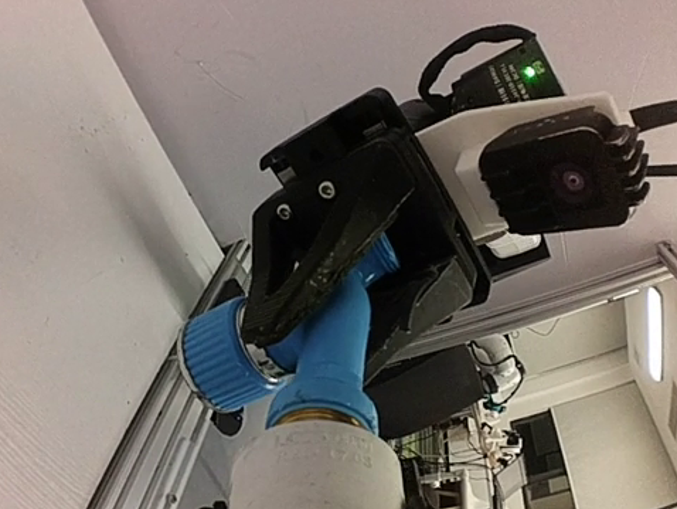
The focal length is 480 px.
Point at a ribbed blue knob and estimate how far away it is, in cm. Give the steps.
Position in the image: (230, 382)
Opposite edges: (204, 313), (244, 404)
Apparent span = sqrt((244 - 204)^2 + (404 - 313)^2) = 99 px
True span ≈ 3.4 cm
Distance from the camera = focal length * true span / apparent span = 480 * 3.4 / 99 = 16.5 cm
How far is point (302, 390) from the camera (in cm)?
10.8
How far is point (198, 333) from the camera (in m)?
0.159
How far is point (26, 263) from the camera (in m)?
0.423
